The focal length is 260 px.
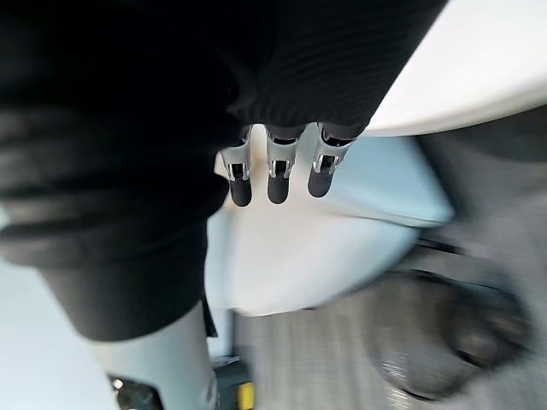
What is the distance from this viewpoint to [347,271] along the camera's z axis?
587 millimetres

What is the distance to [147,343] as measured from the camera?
0.063 metres

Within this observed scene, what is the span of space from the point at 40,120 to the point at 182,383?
66mm

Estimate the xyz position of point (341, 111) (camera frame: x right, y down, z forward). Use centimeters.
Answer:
(2.0, -2.7, 6.8)

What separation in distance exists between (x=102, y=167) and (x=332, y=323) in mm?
1050

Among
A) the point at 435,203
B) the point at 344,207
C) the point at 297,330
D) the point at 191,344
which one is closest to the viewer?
the point at 191,344

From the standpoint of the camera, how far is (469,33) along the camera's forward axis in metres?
0.142

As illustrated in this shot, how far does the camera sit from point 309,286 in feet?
2.064

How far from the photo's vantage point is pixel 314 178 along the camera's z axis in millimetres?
153

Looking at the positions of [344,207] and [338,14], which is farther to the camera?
[344,207]

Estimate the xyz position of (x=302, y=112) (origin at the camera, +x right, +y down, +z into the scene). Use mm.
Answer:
(10, -27, 67)

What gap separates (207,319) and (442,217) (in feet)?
2.440

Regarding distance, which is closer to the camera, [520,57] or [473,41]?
[520,57]

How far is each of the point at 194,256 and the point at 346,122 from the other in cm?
5.6

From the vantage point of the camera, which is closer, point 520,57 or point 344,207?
point 520,57

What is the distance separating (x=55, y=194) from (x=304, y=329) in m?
1.196

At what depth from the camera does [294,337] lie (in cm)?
117.1

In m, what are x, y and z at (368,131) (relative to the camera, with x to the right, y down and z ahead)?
(0.082, -0.066, 0.205)

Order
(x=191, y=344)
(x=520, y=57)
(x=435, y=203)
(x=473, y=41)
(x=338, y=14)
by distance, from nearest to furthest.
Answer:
(x=338, y=14) → (x=191, y=344) → (x=520, y=57) → (x=473, y=41) → (x=435, y=203)

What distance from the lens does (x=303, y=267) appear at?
58.4cm

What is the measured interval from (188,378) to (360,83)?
0.085m

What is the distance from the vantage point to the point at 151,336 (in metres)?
0.063

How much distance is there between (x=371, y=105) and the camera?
69 mm
